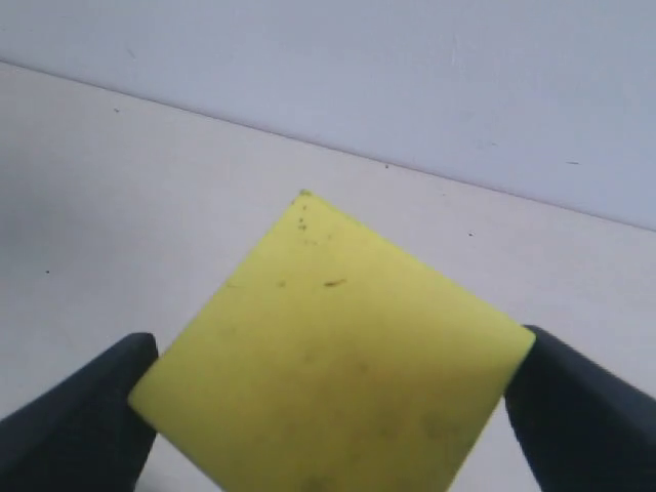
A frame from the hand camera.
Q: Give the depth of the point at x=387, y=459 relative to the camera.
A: 3 in
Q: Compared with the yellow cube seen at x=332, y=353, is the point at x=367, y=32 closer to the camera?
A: No
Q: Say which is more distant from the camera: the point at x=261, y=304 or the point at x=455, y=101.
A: The point at x=455, y=101
